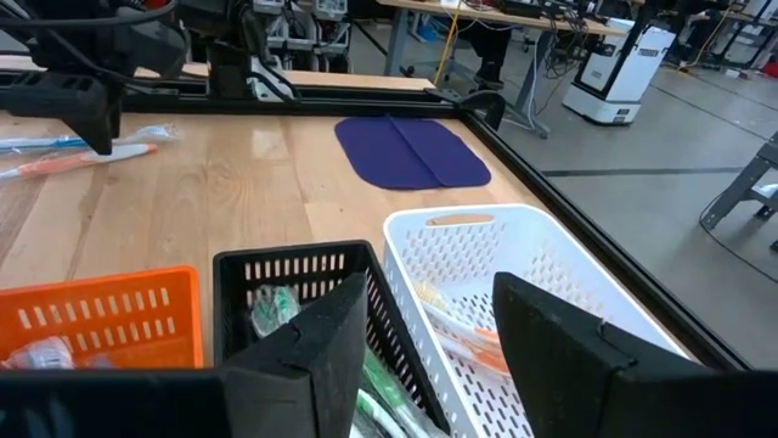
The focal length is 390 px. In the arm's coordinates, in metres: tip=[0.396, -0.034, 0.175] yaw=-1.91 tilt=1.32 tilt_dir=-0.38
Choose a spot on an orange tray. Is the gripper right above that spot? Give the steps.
Orange tray: at (123, 316)
Going straight down, the gripper lands: below the picture
Gap right in the picture ≈ -0.159 m
Gap up in the picture ≈ 0.085 m
Picture right, in the arm's axes = (cos(yaw), sin(yaw)) = (cos(-1.91), sin(-1.91)) = (-0.333, -0.943)
Picture up, in the arm's axes = (-sin(yaw), cos(yaw)) = (0.943, -0.333)
Move = gap right · picture right + gap up · picture up = -0.159 · (-0.333, -0.943) + 0.085 · (0.943, -0.333) = (0.133, 0.122) m
Target = tip + move = (0.396, -0.034) + (0.133, 0.122) = (0.529, 0.088) m
Length of the move = √(0.133² + 0.122²) = 0.180 m
Lined up (within 0.02 m)? 0.180 ≥ 0.02, so no
